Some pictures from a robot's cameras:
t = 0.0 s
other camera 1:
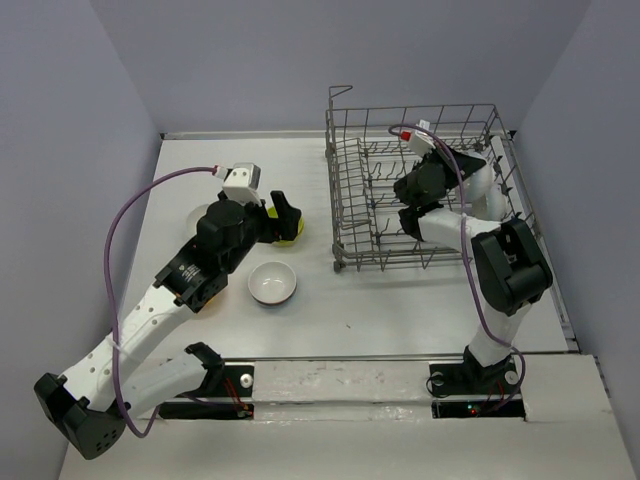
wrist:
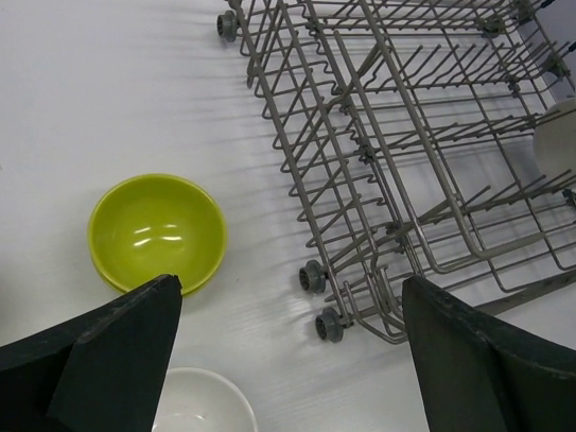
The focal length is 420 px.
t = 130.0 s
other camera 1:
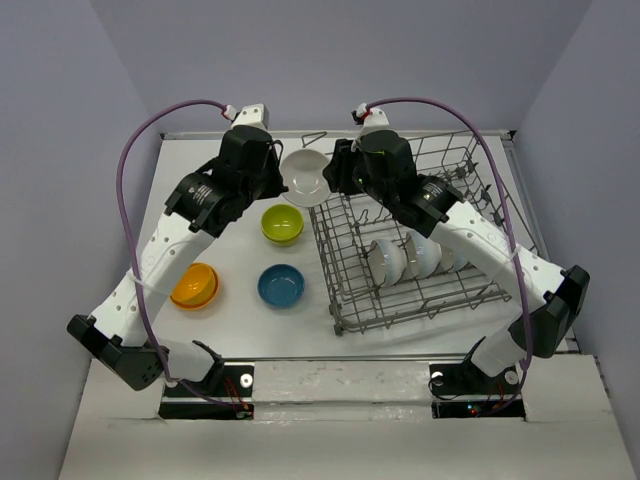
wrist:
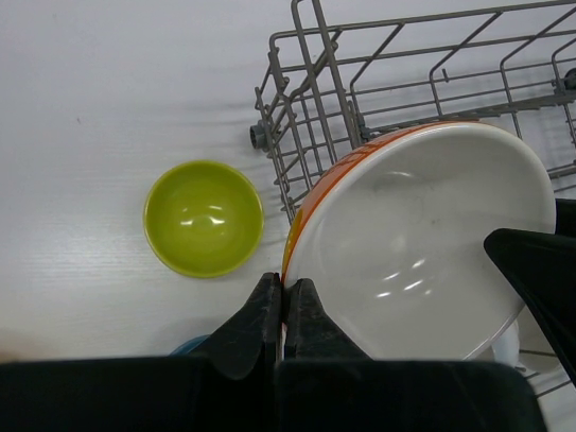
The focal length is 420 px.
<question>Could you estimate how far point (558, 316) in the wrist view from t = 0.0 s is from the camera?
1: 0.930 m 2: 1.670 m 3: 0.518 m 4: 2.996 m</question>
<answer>3</answer>
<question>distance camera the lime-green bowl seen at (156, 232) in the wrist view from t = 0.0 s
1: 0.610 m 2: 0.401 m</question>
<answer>2</answer>
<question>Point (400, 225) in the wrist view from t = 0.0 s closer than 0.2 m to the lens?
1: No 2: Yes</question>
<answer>1</answer>
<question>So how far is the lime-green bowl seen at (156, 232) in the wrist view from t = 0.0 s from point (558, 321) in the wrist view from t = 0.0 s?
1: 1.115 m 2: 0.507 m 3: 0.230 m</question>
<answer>2</answer>
